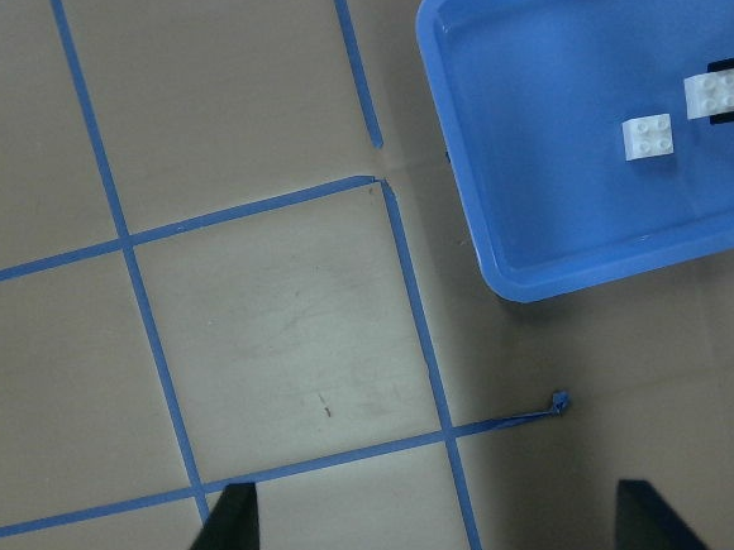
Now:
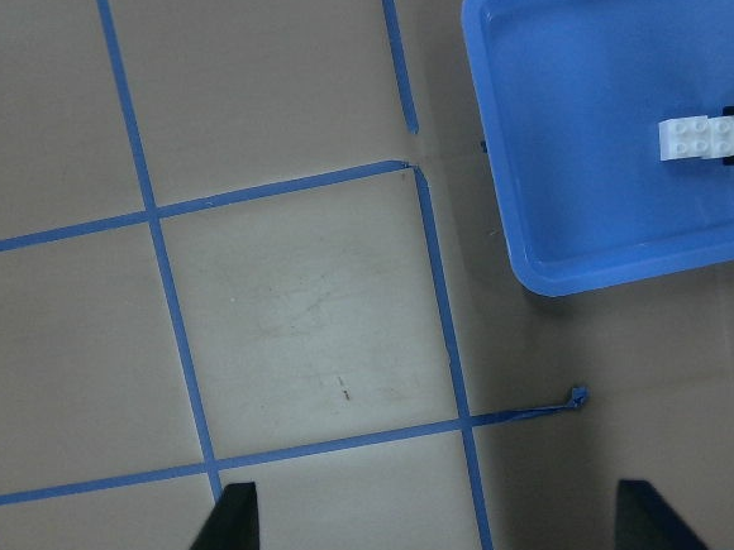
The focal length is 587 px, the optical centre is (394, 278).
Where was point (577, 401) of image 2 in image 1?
[559, 406]
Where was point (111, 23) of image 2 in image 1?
[77, 57]
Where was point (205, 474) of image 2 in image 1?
[192, 499]
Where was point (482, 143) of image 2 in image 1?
[446, 153]
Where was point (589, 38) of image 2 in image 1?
[546, 43]
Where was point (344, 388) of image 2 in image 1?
[326, 405]
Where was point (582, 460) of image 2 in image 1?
[569, 466]
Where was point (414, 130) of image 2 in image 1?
[379, 145]
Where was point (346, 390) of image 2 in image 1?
[327, 407]
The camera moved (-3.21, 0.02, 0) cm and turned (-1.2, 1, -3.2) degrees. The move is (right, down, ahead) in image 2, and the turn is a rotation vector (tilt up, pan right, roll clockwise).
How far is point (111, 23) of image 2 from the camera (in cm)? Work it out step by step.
Same point in image 1: (77, 57)
Lens distortion: small
With the camera's turn undone = (77, 57) rotated by (1.2, -1, 3.2) degrees = (74, 23)
Shift in x = 74 - 111 = -37 px
Pixels from centre = 74 - 394 = -320 px
Depth = (focal length * move right - pixels from centre * move ahead) / shift = (587 * (-3.21) - (-320) * 0) / (-37) = (-1884.27 - 0) / (-37) = -1884.27 / (-37) = 50.9 cm
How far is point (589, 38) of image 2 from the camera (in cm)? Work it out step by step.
Same point in image 1: (546, 43)
Lens distortion: small
With the camera's turn undone = (546, 43) rotated by (1.2, -1, 3.2) degrees = (550, 38)
Shift in x = 550 - 589 = -39 px
Pixels from centre = 550 - 394 = 156 px
Depth = (focal length * move right - pixels from centre * move ahead) / shift = (587 * (-3.21) - 156 * 0) / (-39) = (-1884.27 - 0) / (-39) = -1884.27 / (-39) = 48.3 cm
